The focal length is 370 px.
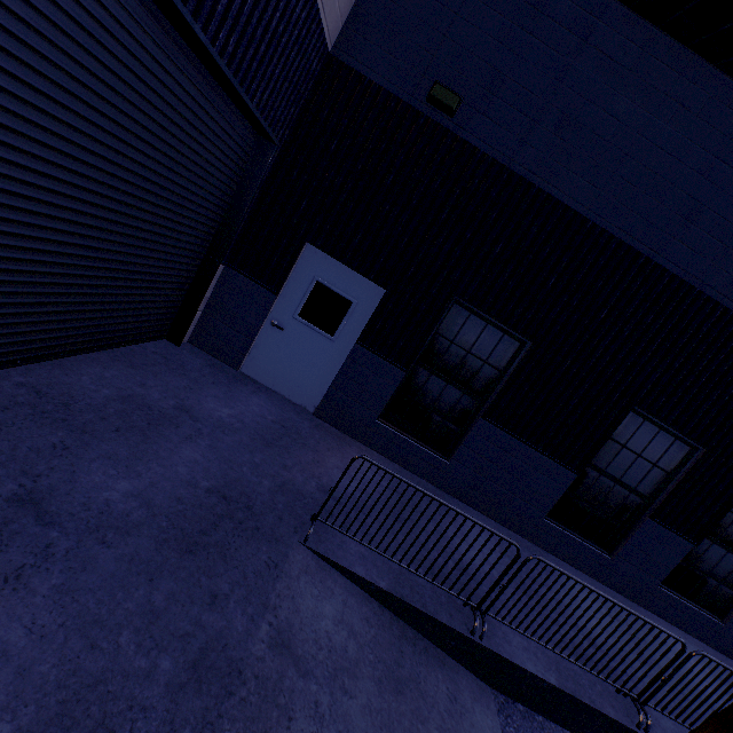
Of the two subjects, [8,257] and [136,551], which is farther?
[8,257]

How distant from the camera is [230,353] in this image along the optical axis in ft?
20.8

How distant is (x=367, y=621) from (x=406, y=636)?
0.50m

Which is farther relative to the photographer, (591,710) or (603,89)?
(603,89)

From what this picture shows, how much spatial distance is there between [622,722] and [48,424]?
20.4 ft

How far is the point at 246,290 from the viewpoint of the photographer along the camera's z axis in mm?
6113

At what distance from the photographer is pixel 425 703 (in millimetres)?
3018

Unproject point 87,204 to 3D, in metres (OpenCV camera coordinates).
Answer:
(-2.53, -1.47, 3.32)

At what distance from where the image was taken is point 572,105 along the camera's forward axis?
5.36 m

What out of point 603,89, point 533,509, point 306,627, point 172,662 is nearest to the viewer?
point 172,662

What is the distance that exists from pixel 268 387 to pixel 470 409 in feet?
11.7

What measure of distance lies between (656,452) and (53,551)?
8144 millimetres

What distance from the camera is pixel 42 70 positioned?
8.07 feet

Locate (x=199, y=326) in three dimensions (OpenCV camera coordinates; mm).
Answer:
(-2852, -676, 6273)

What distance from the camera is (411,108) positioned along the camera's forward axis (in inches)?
216

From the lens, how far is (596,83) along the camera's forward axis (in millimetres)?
5289

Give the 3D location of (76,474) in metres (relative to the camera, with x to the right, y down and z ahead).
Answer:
(-2.27, 0.85, 2.87)

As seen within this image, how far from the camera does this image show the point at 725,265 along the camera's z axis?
5.64m

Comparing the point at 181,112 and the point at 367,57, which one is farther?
the point at 367,57

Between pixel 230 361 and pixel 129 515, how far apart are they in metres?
3.80

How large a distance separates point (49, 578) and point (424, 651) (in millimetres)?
3133

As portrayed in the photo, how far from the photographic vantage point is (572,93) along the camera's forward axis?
210 inches

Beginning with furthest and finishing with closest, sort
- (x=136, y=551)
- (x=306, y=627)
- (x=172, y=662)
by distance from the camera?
(x=306, y=627), (x=136, y=551), (x=172, y=662)
